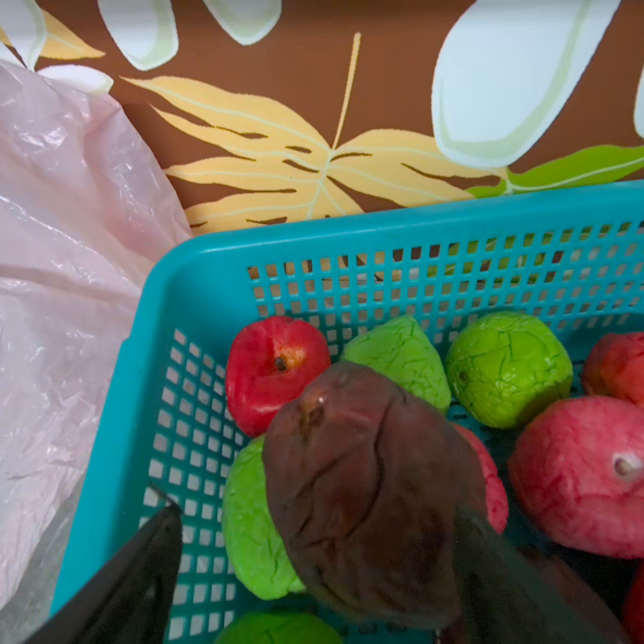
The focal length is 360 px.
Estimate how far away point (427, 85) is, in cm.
21.0
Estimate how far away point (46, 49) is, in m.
0.22
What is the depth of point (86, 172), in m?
0.21
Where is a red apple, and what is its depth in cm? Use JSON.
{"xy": [278, 352], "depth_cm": 20.4}
